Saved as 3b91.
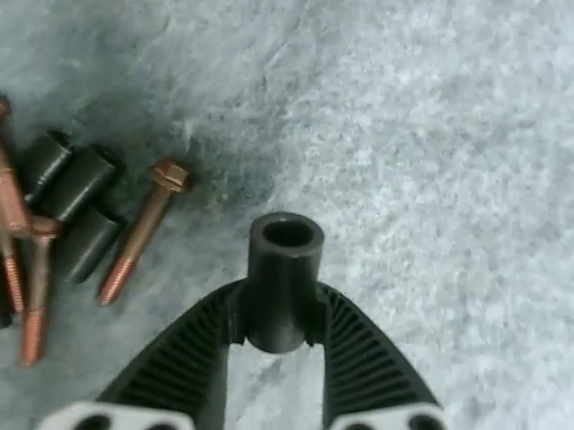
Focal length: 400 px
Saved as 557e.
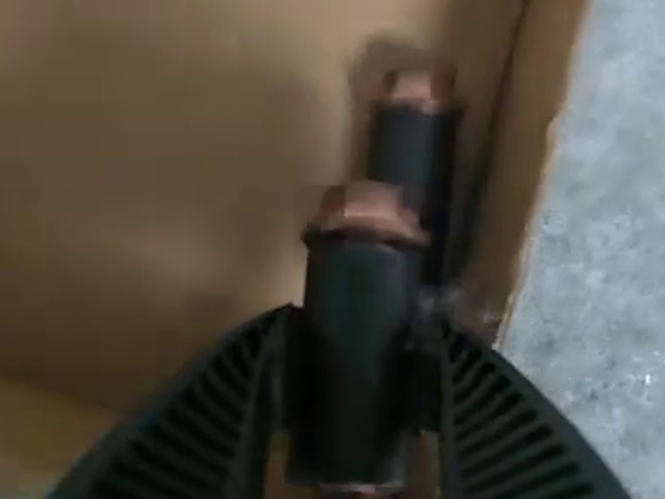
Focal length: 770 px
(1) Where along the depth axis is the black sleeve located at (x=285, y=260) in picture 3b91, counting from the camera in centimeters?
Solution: 10.3
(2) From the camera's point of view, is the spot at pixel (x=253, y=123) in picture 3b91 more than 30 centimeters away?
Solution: Nope.
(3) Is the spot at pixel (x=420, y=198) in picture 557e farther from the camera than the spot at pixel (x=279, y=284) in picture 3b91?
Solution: Yep.
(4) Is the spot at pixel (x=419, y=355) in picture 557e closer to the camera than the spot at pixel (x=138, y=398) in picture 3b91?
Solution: Nope.
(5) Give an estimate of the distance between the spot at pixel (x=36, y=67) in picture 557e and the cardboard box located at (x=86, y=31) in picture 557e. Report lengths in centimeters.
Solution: 1.3
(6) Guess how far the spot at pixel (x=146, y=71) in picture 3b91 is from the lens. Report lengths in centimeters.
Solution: 18.1
